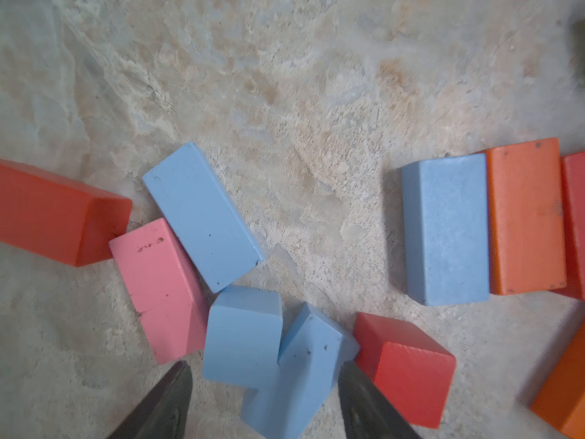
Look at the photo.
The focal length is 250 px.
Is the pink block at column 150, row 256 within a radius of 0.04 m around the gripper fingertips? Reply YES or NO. NO
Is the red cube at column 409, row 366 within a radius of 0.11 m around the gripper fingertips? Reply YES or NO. YES
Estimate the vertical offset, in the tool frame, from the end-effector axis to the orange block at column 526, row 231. 0.041 m up
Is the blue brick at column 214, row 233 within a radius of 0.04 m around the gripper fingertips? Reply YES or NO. NO
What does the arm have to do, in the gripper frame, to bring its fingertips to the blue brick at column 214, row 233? 0.023 m left; 0.037 m up; 0.034 m forward
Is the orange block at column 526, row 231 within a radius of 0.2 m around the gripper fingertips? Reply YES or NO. YES
